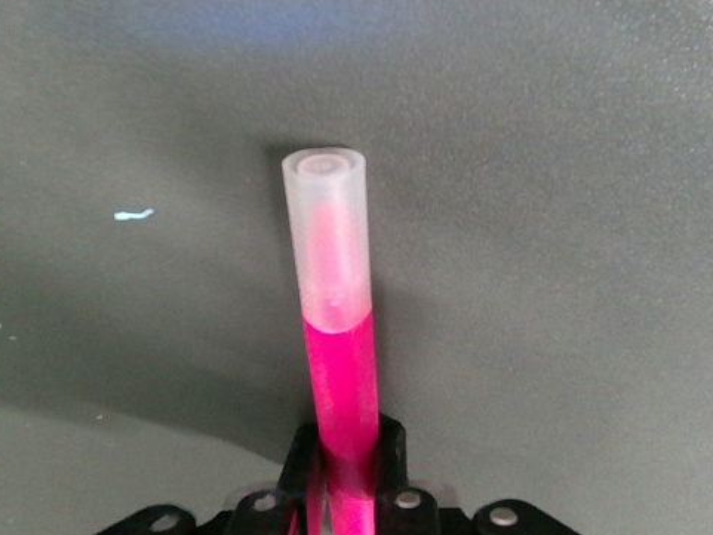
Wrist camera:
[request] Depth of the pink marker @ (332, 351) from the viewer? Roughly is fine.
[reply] About 13 cm
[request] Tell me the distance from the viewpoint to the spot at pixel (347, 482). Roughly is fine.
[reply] About 15 cm
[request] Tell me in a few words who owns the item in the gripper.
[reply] Can't tell from the photo.
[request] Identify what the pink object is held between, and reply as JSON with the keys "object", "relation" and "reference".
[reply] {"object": "pink marker", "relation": "between", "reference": "black gripper fingers"}
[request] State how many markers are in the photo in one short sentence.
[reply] There is one marker.
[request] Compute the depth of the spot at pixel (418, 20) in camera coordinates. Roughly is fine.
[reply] About 10 cm
